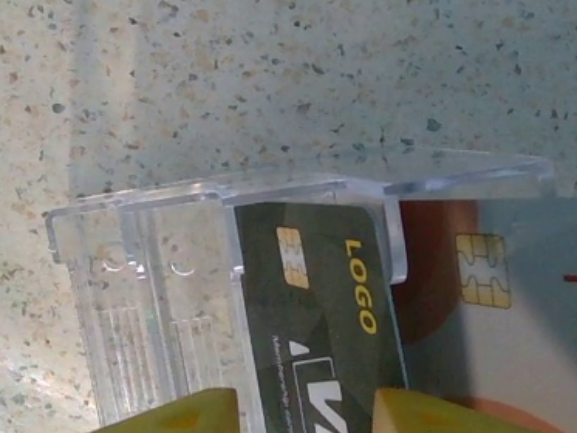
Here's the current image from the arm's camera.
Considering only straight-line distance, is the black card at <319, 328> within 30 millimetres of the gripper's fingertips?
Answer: Yes.
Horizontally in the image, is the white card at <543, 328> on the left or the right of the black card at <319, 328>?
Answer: right
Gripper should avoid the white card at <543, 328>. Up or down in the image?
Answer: down
